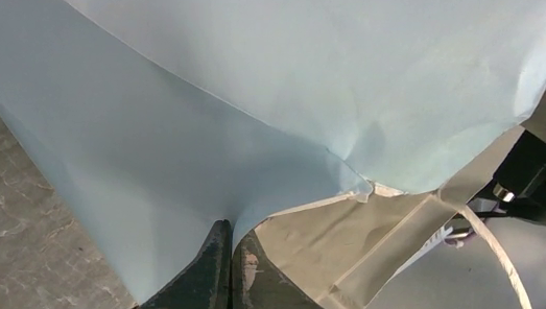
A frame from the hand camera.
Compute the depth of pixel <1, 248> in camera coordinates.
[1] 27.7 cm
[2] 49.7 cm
[1] 27.7 cm

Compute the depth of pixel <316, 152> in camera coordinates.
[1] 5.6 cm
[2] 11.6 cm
[2] 11.6 cm

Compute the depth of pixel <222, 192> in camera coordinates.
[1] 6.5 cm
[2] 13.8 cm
[2] 13.8 cm

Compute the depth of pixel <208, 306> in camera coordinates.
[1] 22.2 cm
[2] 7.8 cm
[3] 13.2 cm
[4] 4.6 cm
[2] 7.8 cm

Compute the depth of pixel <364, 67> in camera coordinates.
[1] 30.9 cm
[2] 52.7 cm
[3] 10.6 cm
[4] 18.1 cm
[3] 10.6 cm

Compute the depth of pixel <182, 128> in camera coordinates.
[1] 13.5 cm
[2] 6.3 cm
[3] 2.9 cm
[1] 13.5 cm

